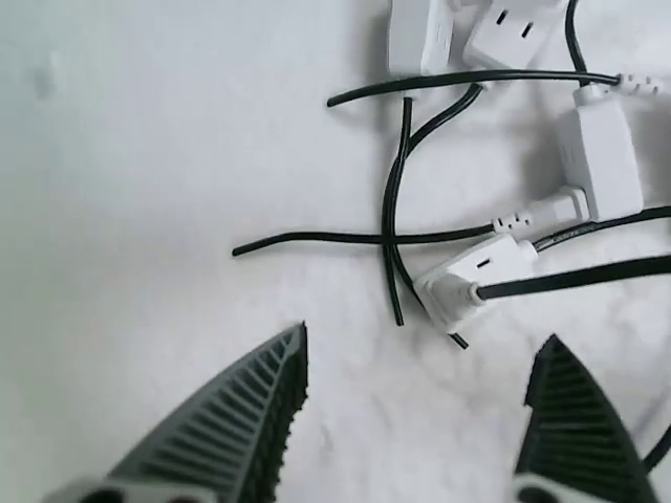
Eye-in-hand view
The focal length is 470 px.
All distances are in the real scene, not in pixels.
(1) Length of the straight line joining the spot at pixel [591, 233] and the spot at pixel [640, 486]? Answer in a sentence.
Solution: It's about 16.8 cm.
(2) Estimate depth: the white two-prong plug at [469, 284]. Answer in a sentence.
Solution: Its depth is about 18.4 cm.
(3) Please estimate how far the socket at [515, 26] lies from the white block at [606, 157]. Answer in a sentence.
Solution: It's about 6.7 cm.
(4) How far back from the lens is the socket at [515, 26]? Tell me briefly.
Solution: 20.1 cm from the camera.
